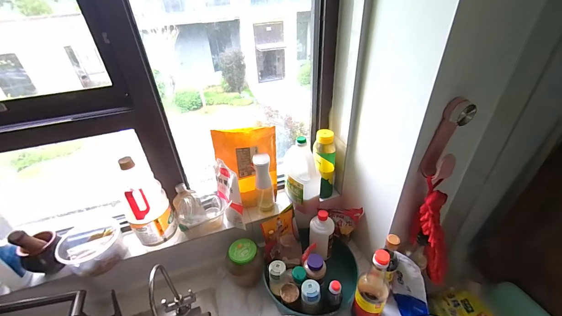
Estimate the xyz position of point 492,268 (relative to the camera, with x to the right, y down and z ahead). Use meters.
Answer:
(0.655, 0.343, 0.788)

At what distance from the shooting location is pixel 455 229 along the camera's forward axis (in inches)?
30.20

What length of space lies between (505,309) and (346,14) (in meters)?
0.96

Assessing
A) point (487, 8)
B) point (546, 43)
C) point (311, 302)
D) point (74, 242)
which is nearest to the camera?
point (546, 43)

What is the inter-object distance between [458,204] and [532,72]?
37.8 centimetres

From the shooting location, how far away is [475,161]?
66.0cm

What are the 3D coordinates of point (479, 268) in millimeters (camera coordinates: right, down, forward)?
(638, 355, 819)

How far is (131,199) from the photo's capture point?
64.8 centimetres

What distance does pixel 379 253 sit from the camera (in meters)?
0.58

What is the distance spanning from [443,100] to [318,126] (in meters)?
0.39

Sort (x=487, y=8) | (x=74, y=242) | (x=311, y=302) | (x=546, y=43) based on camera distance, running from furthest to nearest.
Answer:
(x=74, y=242)
(x=311, y=302)
(x=487, y=8)
(x=546, y=43)

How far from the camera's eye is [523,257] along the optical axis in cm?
71.9

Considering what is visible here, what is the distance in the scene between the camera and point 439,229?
622 mm

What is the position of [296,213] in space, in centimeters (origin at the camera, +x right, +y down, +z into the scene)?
(5.4, 19.1, 87.6)

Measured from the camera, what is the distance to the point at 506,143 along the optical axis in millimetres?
588

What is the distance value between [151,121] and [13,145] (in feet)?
0.98

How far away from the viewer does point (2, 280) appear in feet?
2.16

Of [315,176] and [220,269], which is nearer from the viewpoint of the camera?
[315,176]

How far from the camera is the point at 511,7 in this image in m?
0.51

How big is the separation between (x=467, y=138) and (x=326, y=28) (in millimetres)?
471

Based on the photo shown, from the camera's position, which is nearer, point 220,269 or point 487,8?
point 487,8

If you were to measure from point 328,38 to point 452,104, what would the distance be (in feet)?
1.19

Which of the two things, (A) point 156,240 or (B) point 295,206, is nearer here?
(A) point 156,240
